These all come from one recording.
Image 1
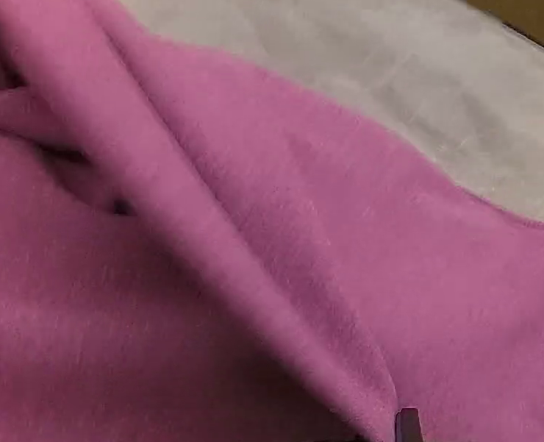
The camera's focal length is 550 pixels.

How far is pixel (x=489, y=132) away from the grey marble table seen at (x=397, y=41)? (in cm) 9.8 cm
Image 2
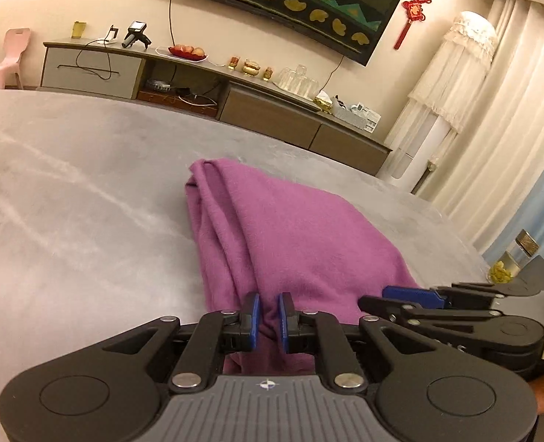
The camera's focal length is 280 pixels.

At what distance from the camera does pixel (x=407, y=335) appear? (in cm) 7.8 cm
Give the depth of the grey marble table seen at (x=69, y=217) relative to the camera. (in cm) 18.4 cm
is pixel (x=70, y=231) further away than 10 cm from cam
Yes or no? yes
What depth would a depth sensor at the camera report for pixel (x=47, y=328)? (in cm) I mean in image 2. 11.4 cm
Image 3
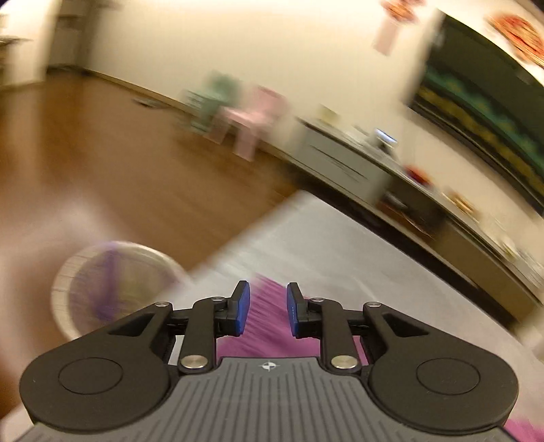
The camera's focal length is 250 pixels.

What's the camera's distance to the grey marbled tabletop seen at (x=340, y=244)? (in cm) 45.5 cm
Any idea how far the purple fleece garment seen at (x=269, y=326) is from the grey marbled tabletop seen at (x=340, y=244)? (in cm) 24.3 cm
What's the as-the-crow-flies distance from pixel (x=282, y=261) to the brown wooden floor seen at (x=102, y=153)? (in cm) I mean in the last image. 145.0 cm
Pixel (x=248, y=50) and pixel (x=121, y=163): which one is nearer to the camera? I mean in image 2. pixel (x=121, y=163)
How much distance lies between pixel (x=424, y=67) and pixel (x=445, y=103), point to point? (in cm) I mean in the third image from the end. 3.9 cm
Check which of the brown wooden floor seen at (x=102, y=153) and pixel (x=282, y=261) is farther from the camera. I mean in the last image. the brown wooden floor seen at (x=102, y=153)
